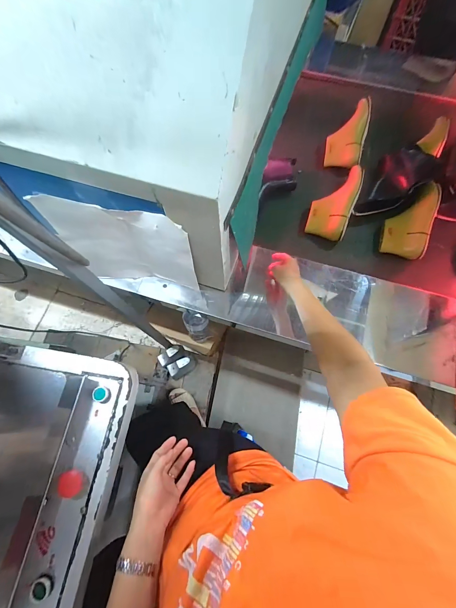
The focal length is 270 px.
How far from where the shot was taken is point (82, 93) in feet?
1.21

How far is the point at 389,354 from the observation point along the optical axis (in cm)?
94.7

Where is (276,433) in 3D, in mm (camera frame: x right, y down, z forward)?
(225, 603, 1260)

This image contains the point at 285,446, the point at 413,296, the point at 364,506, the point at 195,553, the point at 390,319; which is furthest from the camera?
the point at 285,446

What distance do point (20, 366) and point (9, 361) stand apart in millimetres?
22

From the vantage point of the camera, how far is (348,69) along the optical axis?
1453mm

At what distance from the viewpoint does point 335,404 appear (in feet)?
1.32

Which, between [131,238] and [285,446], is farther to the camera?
[285,446]

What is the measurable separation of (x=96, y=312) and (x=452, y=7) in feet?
7.61

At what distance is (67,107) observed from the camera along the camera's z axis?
1.248 feet

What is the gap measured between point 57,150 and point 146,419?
88.9cm

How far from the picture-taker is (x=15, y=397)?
535 mm

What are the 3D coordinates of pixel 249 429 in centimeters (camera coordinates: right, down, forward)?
(10.3, 59.4, 127.6)

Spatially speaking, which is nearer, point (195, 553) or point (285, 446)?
point (195, 553)

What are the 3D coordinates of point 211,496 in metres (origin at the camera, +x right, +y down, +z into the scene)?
(-0.026, 0.305, 0.429)

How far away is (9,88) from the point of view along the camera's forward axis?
0.39 metres

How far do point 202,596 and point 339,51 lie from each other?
207.2cm

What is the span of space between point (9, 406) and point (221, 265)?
20.06 inches

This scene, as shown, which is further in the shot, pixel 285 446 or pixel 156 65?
pixel 285 446

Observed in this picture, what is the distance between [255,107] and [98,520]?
28.51 inches

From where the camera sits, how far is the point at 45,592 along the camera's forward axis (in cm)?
41.3

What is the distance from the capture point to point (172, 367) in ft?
4.09

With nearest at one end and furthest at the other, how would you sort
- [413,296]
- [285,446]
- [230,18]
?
[230,18]
[413,296]
[285,446]
